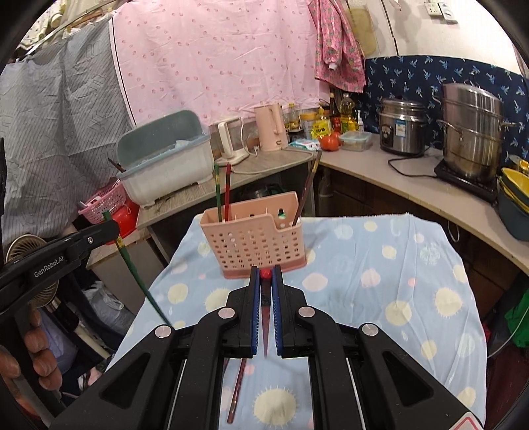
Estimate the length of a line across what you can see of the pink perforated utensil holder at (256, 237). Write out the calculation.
Real size ~ 18.0 cm
Edges: (210, 246), (301, 228)
Size in pixels = sqrt((301 - 210)**2 + (246 - 228)**2) = 93 px
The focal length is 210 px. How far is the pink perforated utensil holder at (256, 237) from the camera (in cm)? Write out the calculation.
Depth = focal length * real size / size in pixels = 210 * 18.0 / 93 = 40.6 cm
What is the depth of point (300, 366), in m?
0.25
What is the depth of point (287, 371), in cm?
24.7
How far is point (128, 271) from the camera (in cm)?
71.6
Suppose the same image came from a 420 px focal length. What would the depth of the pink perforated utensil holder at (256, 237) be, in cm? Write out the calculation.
Depth = focal length * real size / size in pixels = 420 * 18.0 / 93 = 81.3 cm
